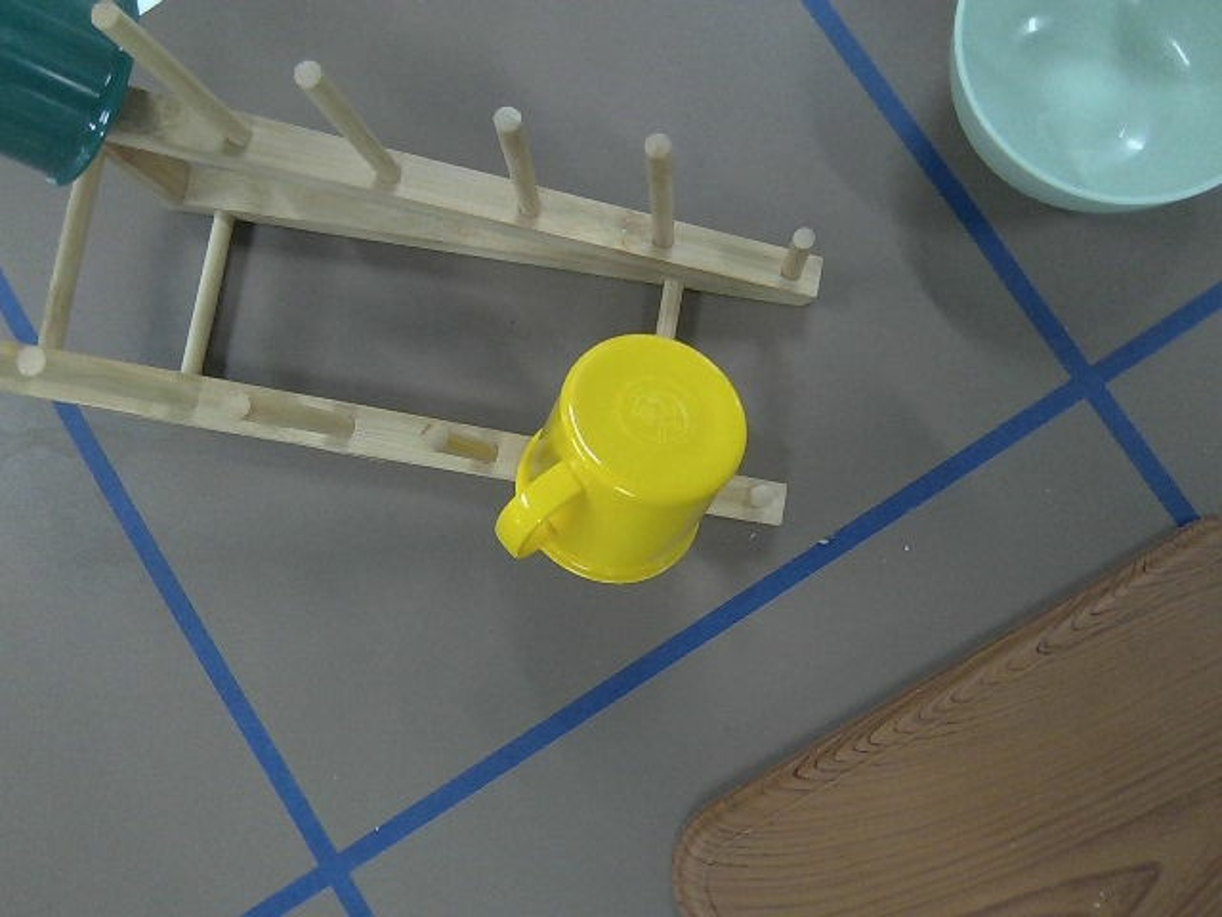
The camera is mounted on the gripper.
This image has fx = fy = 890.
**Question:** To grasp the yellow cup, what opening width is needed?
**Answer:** Something like 0.062 meters.

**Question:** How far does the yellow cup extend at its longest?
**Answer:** I make the yellow cup about 0.096 meters.

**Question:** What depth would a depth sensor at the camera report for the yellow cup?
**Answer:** Approximately 0.289 meters.

